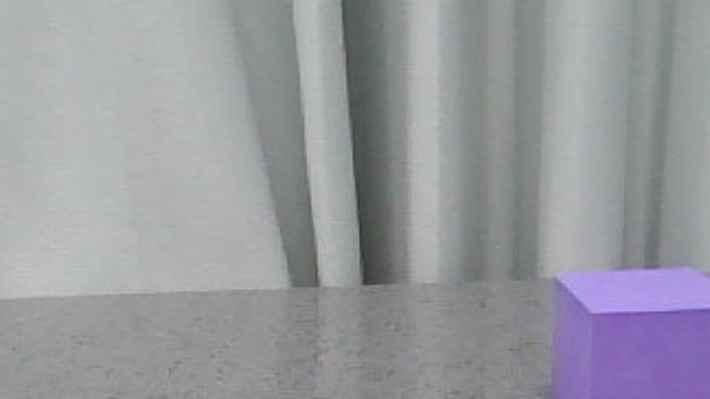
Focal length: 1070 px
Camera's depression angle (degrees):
11°
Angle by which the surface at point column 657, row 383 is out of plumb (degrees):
0°
